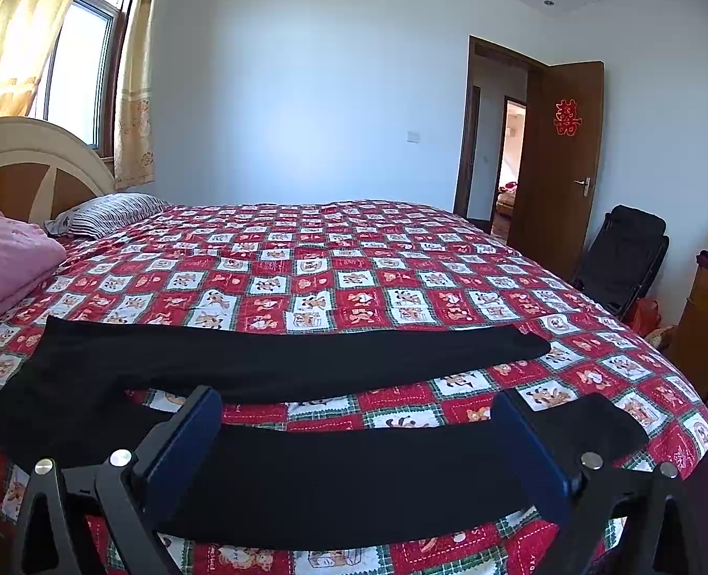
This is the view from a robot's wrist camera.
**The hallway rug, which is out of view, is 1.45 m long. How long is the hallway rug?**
The hallway rug is 1.45 m long.

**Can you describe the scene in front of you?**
I'm looking across a bed with a patterned bedspread, with a pair of black pants laid out flat near my two gripper fingers. A pillow lies by the headboard near a curtained window on the left. Across the room, an open door leads to another space, and a black folded chair leans by the wall on the right.

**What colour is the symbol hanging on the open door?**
Bright red

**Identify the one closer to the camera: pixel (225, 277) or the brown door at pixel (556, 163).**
Pixel (225, 277)

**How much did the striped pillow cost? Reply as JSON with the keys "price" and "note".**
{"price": null, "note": "The price of the striped pillow can't be told from the photo."}

